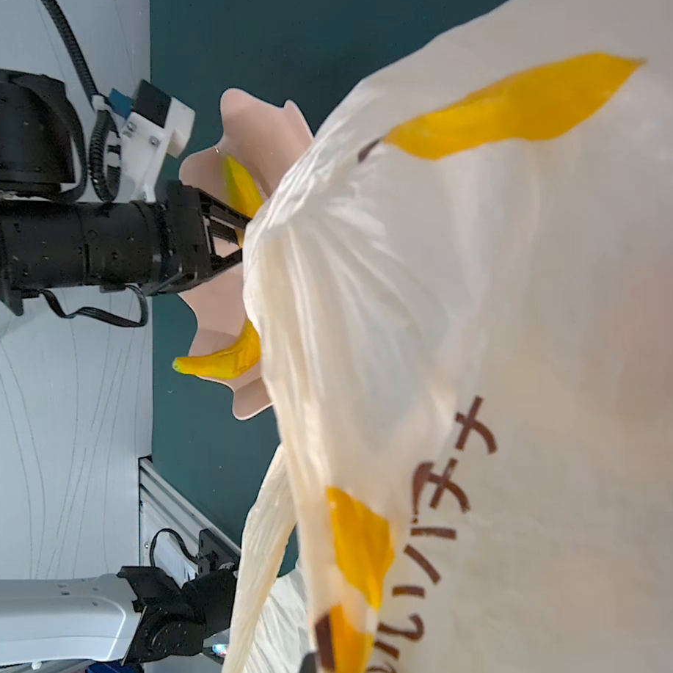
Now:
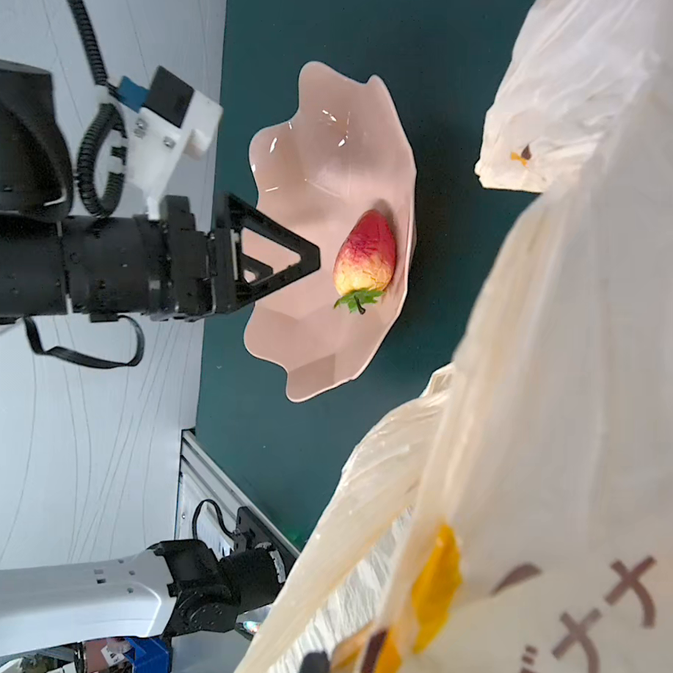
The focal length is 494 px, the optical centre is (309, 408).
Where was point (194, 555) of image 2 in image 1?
[156, 579]
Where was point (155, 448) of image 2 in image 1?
[111, 477]
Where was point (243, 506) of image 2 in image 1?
[204, 529]
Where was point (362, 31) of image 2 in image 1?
[277, 58]
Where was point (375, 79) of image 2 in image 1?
[290, 103]
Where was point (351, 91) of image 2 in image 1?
[270, 115]
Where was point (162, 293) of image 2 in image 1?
moved
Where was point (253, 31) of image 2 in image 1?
[175, 60]
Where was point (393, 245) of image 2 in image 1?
hidden
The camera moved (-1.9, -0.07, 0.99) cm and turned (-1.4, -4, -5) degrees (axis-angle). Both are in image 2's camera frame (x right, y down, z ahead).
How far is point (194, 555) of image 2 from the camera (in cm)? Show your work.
In image 1: (156, 579)
Lens distortion: small, but non-square pixels can throw off triangulation
Estimated depth ≈ 53.5 cm
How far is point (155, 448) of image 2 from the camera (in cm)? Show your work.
In image 1: (111, 477)
Lens distortion: small
Corrected for the turn = (111, 477) rotated by (1.4, 4, 5) degrees = (146, 448)
Parallax in x = 146 - 155 = -9 px, too small to triangulate
Estimated depth ≈ 84.7 cm
